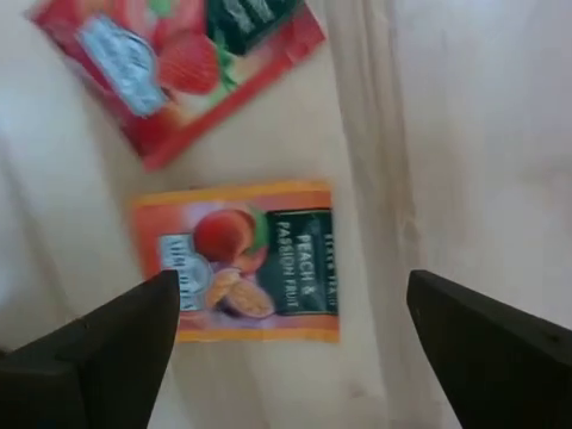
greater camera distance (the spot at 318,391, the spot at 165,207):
spot at 318,391
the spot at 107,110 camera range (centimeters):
13.0
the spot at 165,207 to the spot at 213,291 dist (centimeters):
3.7
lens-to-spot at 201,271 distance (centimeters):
14.7
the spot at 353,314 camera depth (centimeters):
15.1
